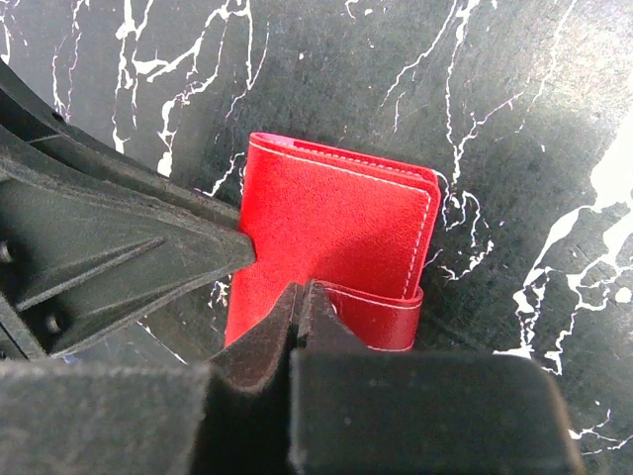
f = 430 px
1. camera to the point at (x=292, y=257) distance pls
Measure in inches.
6.4 inches
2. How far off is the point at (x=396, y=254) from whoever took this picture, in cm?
14.1 centimetres
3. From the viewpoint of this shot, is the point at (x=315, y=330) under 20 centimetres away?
yes
